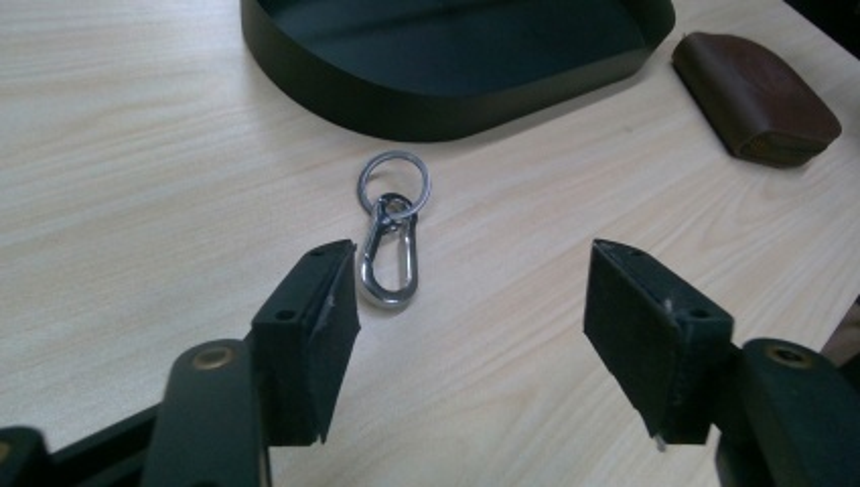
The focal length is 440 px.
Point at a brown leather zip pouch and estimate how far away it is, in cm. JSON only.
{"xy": [775, 124], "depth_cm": 26.5}
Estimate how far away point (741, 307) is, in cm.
21.6
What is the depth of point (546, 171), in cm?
22.3
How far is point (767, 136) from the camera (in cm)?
26.6
